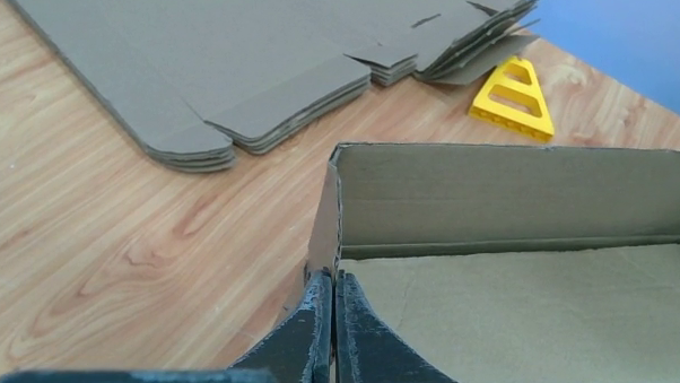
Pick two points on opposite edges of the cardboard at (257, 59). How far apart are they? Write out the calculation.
True size ≈ 45.1 cm
Edges: (64, 59), (498, 59)
Size in the image = 498 - 64 = 434 px
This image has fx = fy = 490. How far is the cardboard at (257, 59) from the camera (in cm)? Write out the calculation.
Depth = focal length · true size / size in the image = 490 · 45.1 / 434 = 50.9 cm
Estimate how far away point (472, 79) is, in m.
0.53
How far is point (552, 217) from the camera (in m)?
0.20
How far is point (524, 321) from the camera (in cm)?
19.3
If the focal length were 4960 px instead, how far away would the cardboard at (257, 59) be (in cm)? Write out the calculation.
Depth = focal length · true size / size in the image = 4960 · 45.1 / 434 = 515.4 cm
